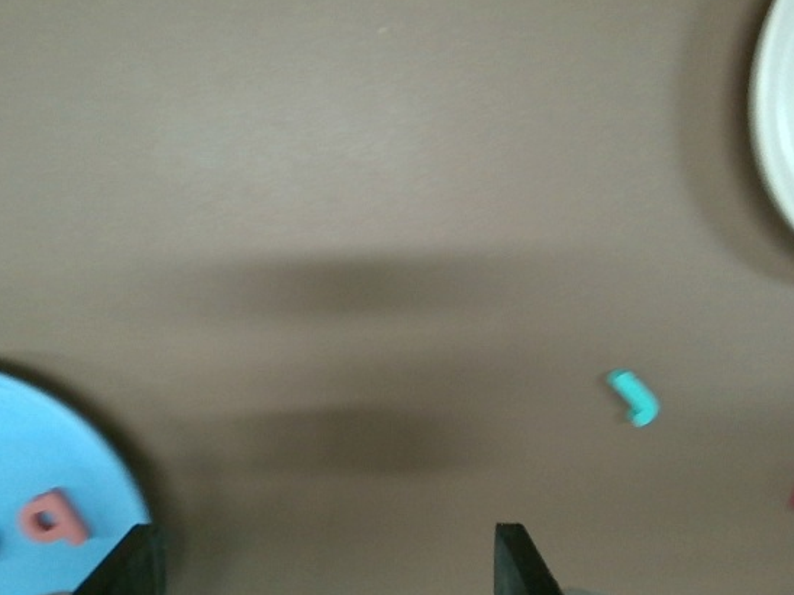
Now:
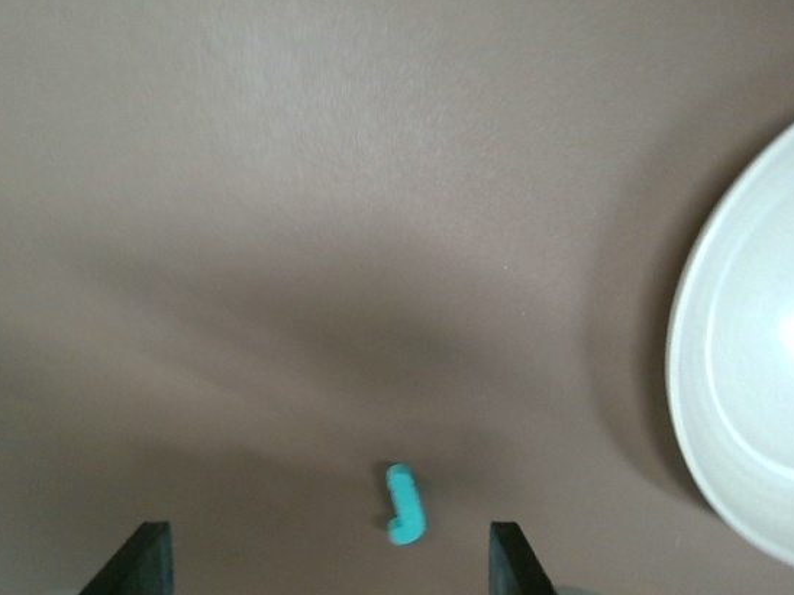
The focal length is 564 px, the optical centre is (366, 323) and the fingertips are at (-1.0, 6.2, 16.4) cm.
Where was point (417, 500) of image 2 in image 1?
[643, 387]
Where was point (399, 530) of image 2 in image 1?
[638, 415]
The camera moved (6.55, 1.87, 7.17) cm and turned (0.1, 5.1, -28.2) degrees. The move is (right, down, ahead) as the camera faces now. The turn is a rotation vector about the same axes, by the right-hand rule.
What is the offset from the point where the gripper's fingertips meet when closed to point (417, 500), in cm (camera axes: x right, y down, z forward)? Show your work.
Same point in image 1: (643, 387)
Lens distortion: small
With the camera's turn undone = (643, 387) rotated by (-0.1, -5.1, 28.2) degrees = (525, 493)
Disparity in x = 525 - 417 = 108 px
Pixels from centre = 525 - 366 = 159 px
Depth = (focal length · move right - pixels from centre · move ahead) / disparity = (564 · 6.55 - 159 · 7.17) / 108 = (3694.2 - 1140.03) / 108 = 2554.17 / 108 = 23.6 cm
Right of the camera = (x - centre x) · depth / focal length = (417 - 366) · 23.6 / 564 = 2.1 cm
Down from the camera = (y - centre y) · depth / focal length = (500 - 323) · 23.6 / 564 = 7.4 cm
From the fingertips = (right, down, depth) - fingertips = (2.1, 7.4, 23.6) - (-1.0, 6.2, 16.4) = (3.1, 1.2, 7.2) cm
Between the fingers? no
